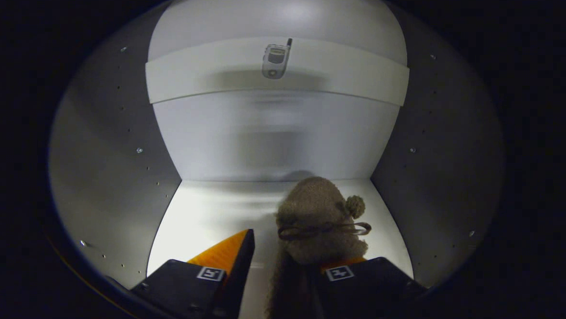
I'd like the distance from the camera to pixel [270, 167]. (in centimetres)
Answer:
roughly 21.5 cm
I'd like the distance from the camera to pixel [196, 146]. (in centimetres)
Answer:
roughly 18.1 cm
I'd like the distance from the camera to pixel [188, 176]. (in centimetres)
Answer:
roughly 21.8 cm
